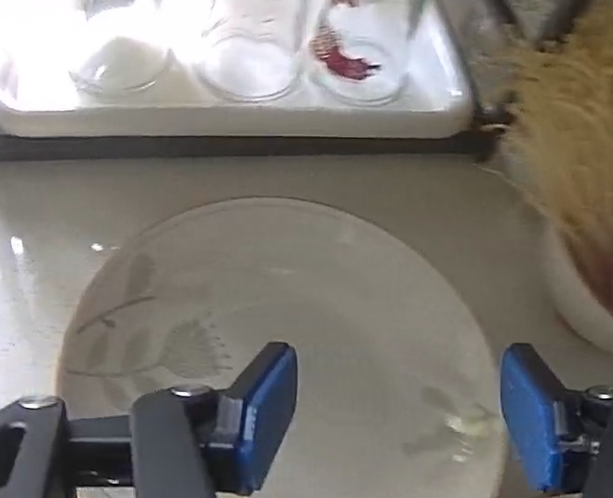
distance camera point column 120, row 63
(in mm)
366 mm.

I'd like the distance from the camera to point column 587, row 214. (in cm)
29.8 cm.

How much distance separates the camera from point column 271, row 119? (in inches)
14.3 in.

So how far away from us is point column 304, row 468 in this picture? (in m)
0.293 m.

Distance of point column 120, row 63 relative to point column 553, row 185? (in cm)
23.4 cm.

